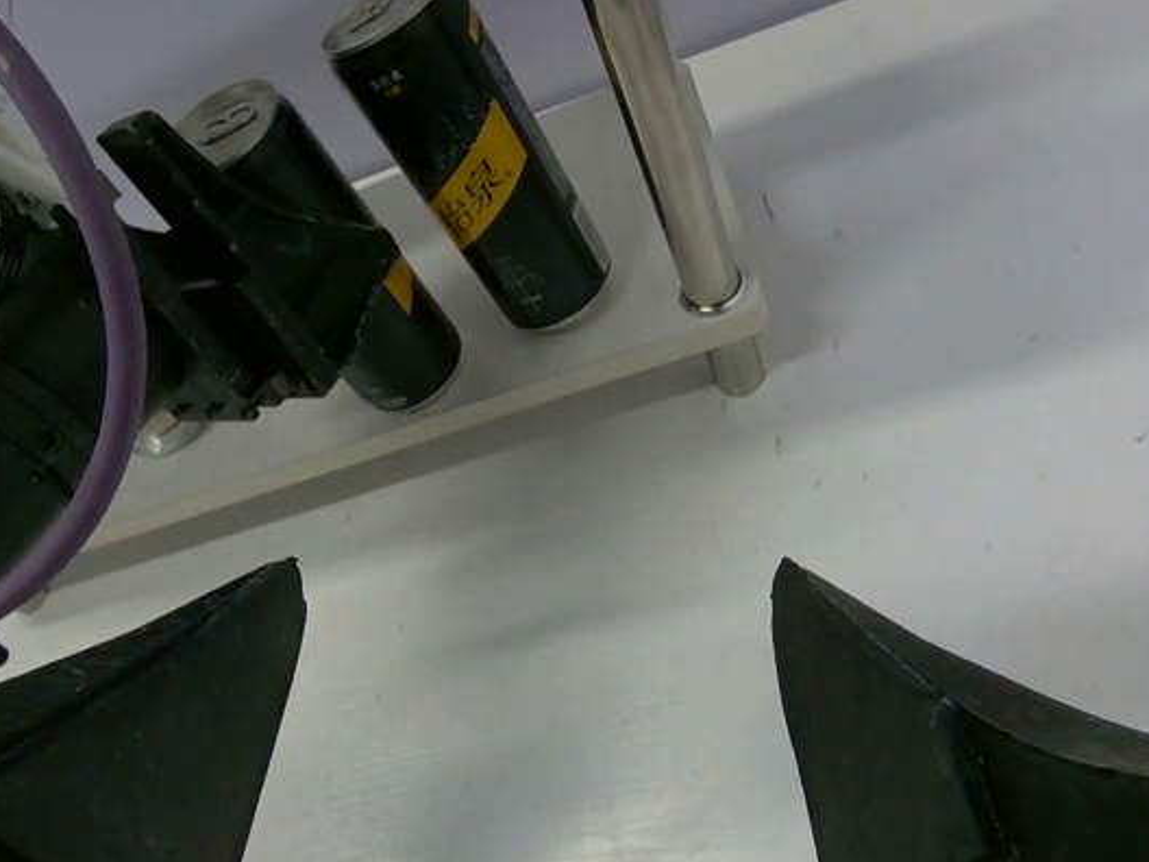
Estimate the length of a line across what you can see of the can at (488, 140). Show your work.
Physical size ≈ 5.3 cm
Edge pixels: (418, 188), (530, 113)
Size in pixels = √((530 - 418)² + (188 - 113)²) = 135 px
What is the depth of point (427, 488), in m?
0.47
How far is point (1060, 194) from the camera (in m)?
0.42
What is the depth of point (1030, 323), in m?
0.39
